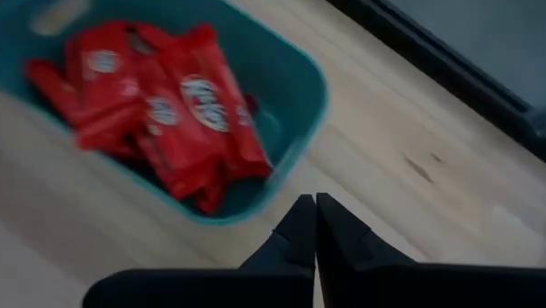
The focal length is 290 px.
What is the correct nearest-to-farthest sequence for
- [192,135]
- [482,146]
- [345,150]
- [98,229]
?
1. [192,135]
2. [98,229]
3. [345,150]
4. [482,146]

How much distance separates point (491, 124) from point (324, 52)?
0.157 metres

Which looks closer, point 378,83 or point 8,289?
point 8,289

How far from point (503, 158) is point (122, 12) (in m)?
0.305

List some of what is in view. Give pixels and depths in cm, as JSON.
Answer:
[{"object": "teal bin", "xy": [305, 104], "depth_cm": 18.6}]

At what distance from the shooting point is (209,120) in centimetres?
15.8

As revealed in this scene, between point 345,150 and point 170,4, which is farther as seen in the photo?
point 345,150

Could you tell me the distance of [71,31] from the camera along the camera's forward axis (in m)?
0.179

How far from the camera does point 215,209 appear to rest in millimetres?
180

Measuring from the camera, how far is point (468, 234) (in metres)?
0.209

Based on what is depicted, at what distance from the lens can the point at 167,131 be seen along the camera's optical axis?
14.8 cm

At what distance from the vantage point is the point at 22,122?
0.610ft

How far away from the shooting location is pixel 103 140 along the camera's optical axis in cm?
14.6

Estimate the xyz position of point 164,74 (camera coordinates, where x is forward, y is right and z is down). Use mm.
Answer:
(160, -59, -43)

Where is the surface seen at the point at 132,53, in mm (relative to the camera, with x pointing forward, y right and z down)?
(167, -80, -57)

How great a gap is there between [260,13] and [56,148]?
0.180 meters

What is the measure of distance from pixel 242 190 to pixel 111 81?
3.78 inches

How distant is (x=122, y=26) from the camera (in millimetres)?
175
